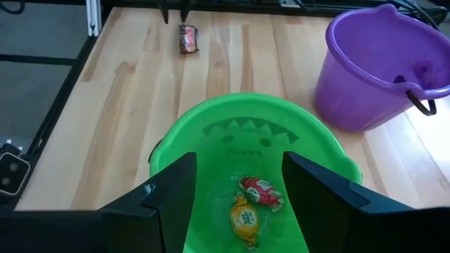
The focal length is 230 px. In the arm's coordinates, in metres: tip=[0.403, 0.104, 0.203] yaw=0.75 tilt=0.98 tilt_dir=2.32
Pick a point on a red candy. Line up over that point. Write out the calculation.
Red candy: at (260, 190)
Going straight down, the gripper lands at: (232, 237)
Error right in the picture: about 0.036 m
Error up in the picture: about 0.053 m
Picture right, in the arm's axes = (cos(yaw), sin(yaw)) = (cos(0.75), sin(0.75)) = (0.732, 0.682)
Picture up, in the arm's axes = (-sin(yaw), cos(yaw)) = (-0.682, 0.732)
Move = error right * picture right + error up * picture up = 0.036 * (0.732, 0.682) + 0.053 * (-0.682, 0.732) = (-0.010, 0.063) m
Goal = tip + move = (0.403, 0.104) + (-0.010, 0.063) = (0.393, 0.167) m
Length of the move = sqrt((-0.010)^2 + 0.063^2) = 0.064 m
Lined up to begin with (within 0.02 m)? 0.064 >= 0.02, so no
